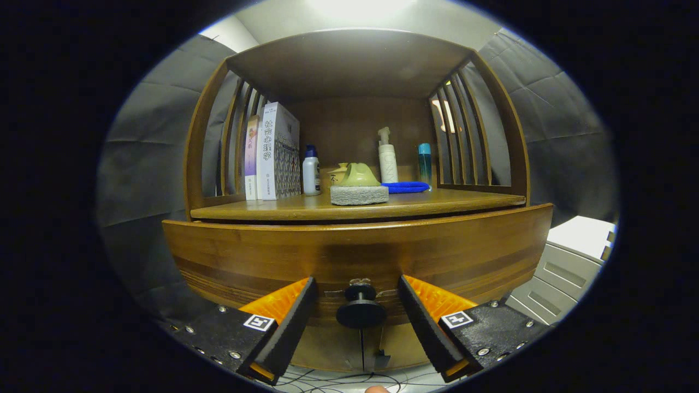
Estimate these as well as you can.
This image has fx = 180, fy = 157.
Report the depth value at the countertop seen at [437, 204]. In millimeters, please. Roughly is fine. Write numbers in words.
one hundred eighty-five millimetres
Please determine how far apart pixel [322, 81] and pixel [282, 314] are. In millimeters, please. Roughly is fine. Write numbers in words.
five hundred fifty-five millimetres
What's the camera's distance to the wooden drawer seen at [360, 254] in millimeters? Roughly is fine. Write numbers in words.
one hundred forty-six millimetres
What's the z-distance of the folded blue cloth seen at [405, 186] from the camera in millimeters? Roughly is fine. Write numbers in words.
three hundred sixty-five millimetres
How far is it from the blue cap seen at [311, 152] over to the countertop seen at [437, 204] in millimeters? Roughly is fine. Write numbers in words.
three hundred twenty-one millimetres
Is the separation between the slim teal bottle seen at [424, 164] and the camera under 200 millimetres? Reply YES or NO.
NO
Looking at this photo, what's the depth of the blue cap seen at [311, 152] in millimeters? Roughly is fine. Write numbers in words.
three hundred ninety-nine millimetres
